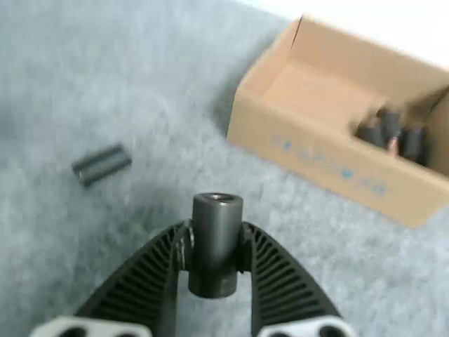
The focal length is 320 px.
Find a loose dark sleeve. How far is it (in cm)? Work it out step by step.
Position in the image: (102, 163)
Endpoints: (96, 153), (107, 175)
Size in pixels = √((107 − 96)² + (175 − 153)²) = 25 px
Actual size ≈ 1.7 cm
Depth = focal length × actual size / size in pixels = 320 × 1.7 / 25 = 21.8 cm
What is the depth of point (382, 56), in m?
0.292
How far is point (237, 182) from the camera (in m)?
0.224
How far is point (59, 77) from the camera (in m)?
0.259
